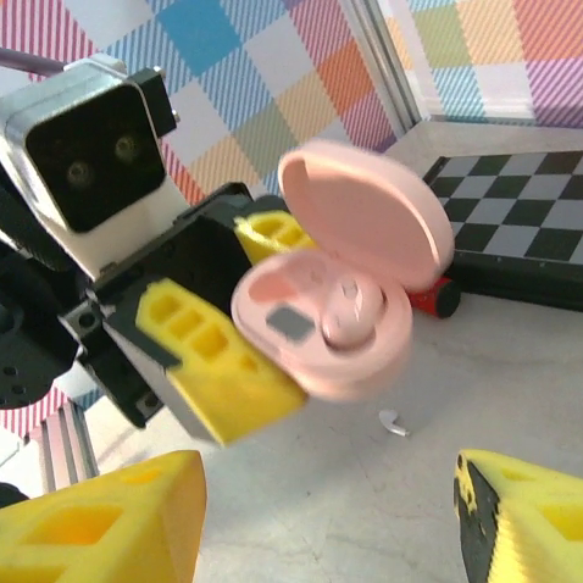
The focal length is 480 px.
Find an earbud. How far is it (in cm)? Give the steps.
Location: (355, 301)
Edge pixels: (326, 303), (376, 322)
Size in the image = √((376 - 326)² + (322 - 303)²) = 53 px
Real size ≈ 1.5 cm
Depth = focal length × real size / size in the image = 480 × 1.5 / 53 = 13.6 cm
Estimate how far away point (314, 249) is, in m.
0.16
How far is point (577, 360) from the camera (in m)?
0.38
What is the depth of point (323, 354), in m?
0.13
